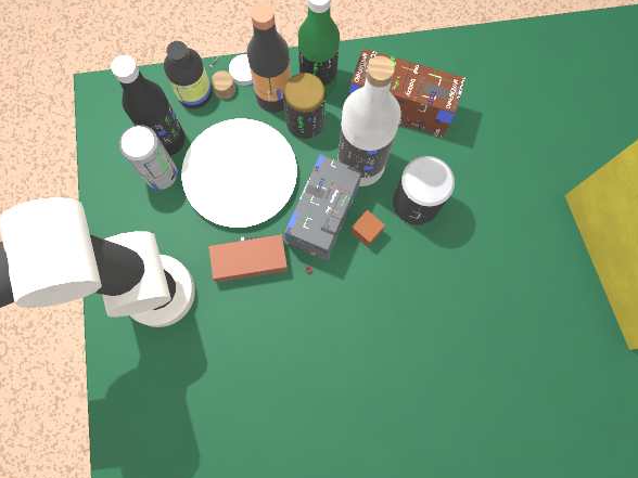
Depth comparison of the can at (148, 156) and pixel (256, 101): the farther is pixel (256, 101).
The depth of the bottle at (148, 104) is 0.821 meters.
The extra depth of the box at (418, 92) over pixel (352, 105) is 0.134 meters.
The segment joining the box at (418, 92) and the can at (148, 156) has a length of 0.401 meters.
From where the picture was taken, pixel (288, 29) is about 1.759 meters away.
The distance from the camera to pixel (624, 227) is 0.826 meters.
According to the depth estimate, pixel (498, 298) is 0.922 meters from the camera.
